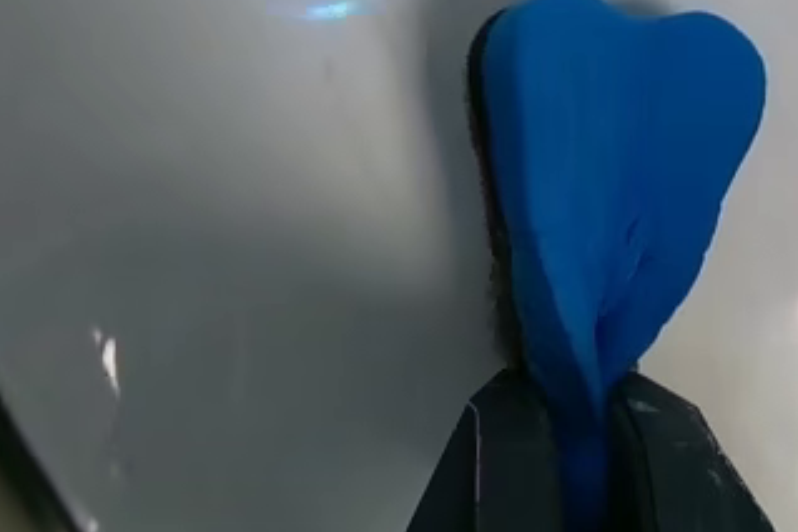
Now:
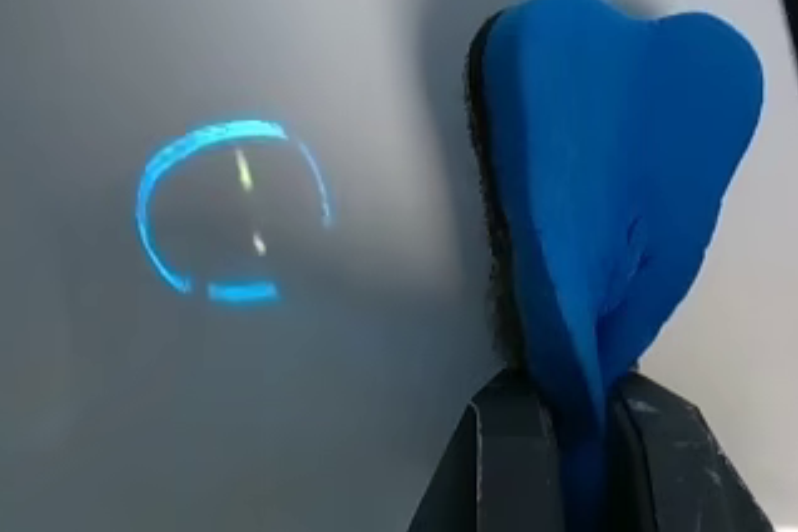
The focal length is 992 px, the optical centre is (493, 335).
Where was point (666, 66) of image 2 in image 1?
moved
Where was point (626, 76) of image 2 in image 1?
moved
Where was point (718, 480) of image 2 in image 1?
on the gripper
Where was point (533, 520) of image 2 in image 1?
on the gripper
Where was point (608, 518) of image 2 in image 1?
on the gripper
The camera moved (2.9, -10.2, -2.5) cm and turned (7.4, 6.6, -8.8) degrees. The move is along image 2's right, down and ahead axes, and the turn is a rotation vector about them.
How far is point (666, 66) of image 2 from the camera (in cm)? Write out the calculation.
Match in image 1: it moved, so can't triangulate
Depth by eye ≈ 12.4 cm
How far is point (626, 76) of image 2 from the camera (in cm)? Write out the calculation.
Match in image 1: it moved, so can't triangulate
Depth by eye ≈ 12.2 cm
